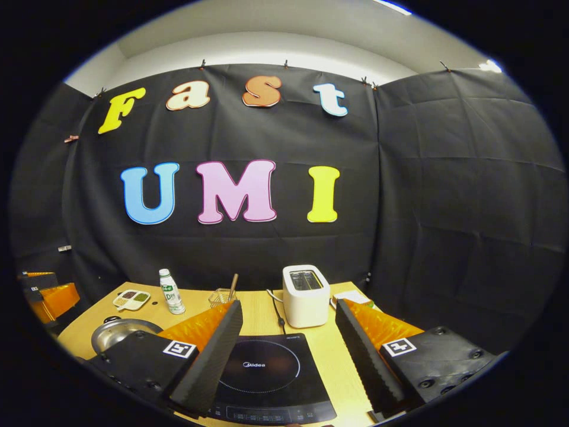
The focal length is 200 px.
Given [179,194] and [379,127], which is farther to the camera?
[379,127]

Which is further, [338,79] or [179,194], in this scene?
[338,79]

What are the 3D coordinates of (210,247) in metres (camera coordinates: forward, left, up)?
(0.858, 0.359, -0.185)

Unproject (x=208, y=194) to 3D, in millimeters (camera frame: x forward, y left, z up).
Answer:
(836, 357, 104)

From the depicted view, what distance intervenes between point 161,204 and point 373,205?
3.695 ft

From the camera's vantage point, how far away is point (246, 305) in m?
0.653

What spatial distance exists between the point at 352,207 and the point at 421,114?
74.6 cm

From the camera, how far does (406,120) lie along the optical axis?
78.4cm

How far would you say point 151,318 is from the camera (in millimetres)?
457

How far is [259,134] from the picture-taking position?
0.853 metres

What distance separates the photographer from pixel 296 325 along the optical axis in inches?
18.91

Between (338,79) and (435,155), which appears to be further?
(338,79)

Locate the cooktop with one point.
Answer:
(269, 370)

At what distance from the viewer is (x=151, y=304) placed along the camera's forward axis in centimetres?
55.2

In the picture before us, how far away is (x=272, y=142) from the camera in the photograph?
86.9 centimetres

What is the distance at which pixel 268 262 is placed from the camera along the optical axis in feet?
2.997

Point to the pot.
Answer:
(118, 330)

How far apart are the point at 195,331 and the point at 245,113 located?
100.4cm

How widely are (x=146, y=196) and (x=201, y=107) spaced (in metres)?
0.585
